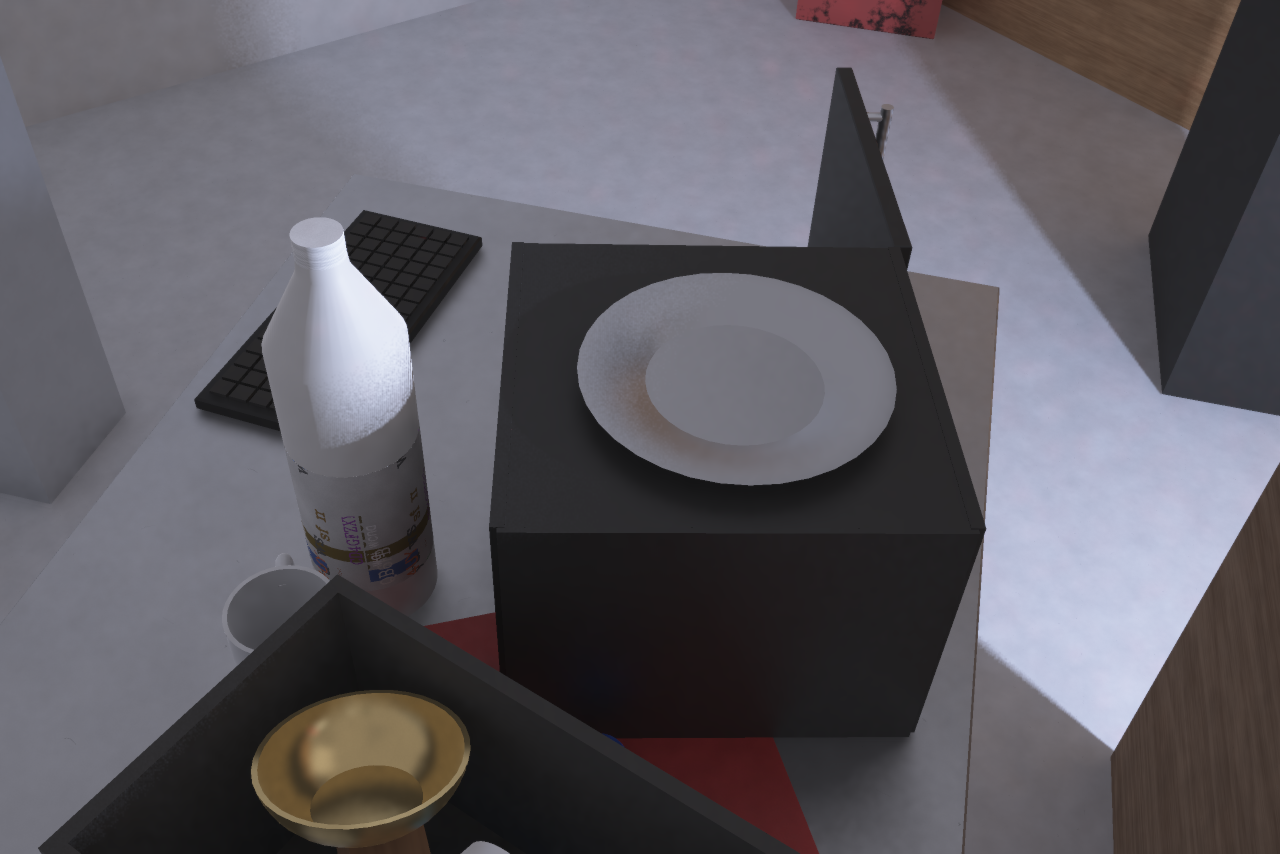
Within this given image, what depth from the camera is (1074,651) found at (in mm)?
1797

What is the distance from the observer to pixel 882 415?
0.727 metres

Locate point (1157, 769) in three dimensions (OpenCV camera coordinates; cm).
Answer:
(62.1, 41.1, 146.4)

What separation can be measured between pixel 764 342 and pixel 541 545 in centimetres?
21.2

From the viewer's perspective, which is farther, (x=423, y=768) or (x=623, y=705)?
(x=623, y=705)

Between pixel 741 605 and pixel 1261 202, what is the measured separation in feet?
5.192

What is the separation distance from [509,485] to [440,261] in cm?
52.2

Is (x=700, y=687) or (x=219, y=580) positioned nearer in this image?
(x=700, y=687)

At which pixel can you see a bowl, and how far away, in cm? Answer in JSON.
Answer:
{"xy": [361, 767], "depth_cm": 66.5}

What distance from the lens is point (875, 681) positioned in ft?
2.555

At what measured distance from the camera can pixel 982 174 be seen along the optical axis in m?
2.732

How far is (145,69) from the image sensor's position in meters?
2.820

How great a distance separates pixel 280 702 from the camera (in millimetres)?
680

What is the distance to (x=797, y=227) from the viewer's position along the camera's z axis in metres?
2.557

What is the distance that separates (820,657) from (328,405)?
1.110 ft

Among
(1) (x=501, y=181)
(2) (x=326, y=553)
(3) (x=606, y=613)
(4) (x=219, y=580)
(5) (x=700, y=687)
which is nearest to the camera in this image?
(3) (x=606, y=613)

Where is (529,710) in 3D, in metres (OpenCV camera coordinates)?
(-0.058, 0.148, 0.635)

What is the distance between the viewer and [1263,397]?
2.165m
